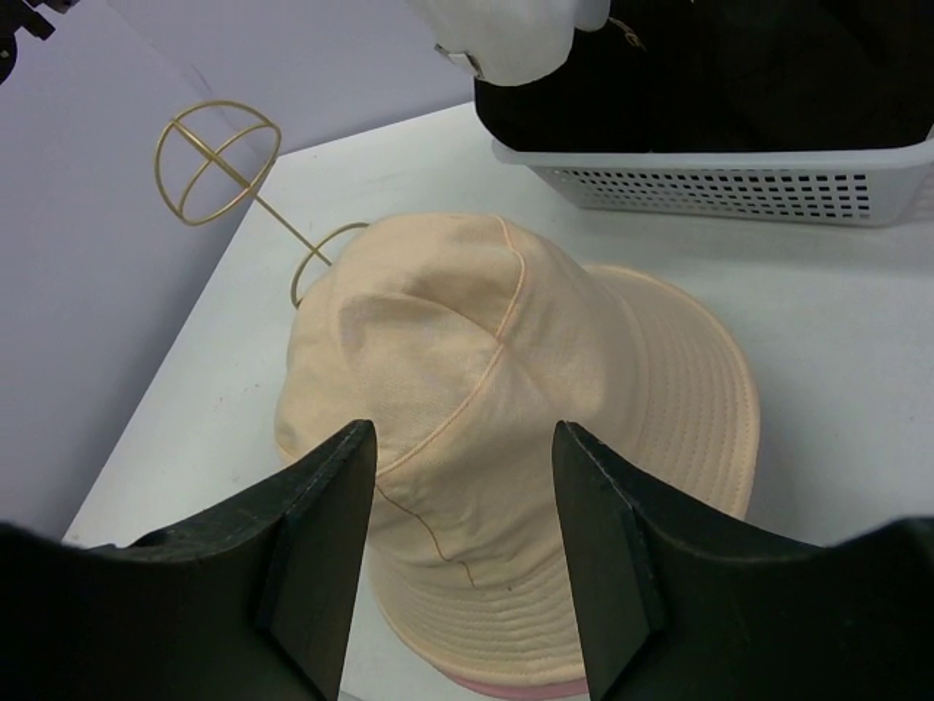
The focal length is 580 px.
Follow the gripper's pointing line: does it get within 0.04 m of the tan hat?
Answer:
no
Give the distance from the end effector fingertips to the basket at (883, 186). (in metres)
Answer:
0.363 m
how far till the fingertips are even with the tan hat
(in metres)
Answer:
0.078 m
